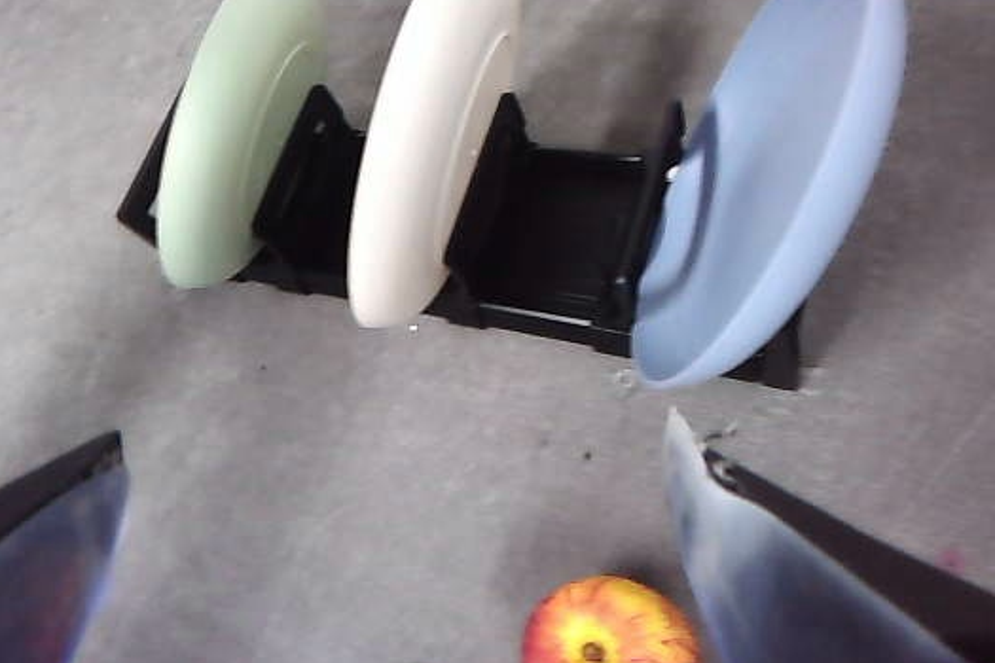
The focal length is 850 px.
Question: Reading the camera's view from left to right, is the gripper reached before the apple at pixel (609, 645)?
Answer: Yes

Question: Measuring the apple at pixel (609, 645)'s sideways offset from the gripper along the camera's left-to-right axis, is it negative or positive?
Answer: Positive

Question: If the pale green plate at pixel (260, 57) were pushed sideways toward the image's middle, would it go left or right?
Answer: Right

